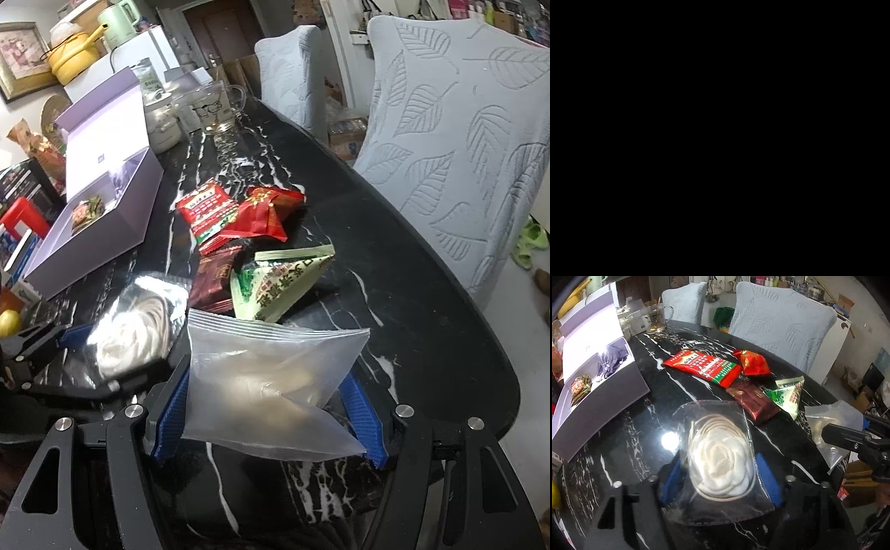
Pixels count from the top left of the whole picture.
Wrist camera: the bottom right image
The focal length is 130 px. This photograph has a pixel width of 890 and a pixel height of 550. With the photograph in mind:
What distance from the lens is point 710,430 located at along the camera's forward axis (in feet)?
0.373

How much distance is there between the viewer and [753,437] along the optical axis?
0.445 ft

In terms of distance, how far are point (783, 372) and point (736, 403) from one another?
0.126m

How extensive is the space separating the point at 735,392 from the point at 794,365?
15.18 inches

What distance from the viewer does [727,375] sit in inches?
7.04

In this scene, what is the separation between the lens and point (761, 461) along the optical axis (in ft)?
0.316

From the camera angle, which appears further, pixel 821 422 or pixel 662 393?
pixel 662 393

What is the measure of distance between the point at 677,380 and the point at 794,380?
0.559ft

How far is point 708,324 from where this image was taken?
1753 mm

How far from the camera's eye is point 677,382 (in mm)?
182

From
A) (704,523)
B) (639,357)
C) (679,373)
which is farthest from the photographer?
(639,357)

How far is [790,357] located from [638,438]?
510 millimetres

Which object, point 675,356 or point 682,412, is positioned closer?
point 682,412

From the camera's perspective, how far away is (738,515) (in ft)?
0.287

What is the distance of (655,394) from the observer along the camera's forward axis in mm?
170

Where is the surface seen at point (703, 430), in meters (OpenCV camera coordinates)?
(-0.015, 0.011, 0.114)

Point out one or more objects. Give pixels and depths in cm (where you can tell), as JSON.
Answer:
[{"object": "wrapped snack", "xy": [580, 387]}, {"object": "red pouch", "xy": [755, 362], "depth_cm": 16.9}, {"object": "black marble table", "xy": [622, 436], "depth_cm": 13.1}, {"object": "green triangular packet", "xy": [788, 396], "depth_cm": 14.6}, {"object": "white flower-shaped pastry", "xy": [718, 427], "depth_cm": 11.6}, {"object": "brown packet", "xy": [752, 400], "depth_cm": 14.7}]

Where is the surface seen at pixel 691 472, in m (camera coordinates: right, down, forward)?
(-0.023, 0.043, 0.096)
